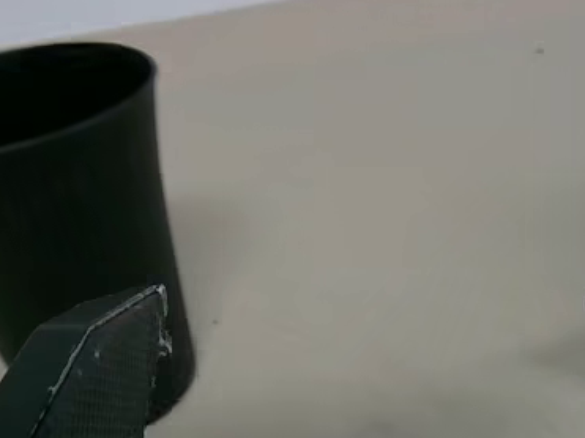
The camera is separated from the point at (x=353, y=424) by 8.3 inches.
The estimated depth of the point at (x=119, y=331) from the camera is 3.3 inches.
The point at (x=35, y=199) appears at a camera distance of 6.9 inches.
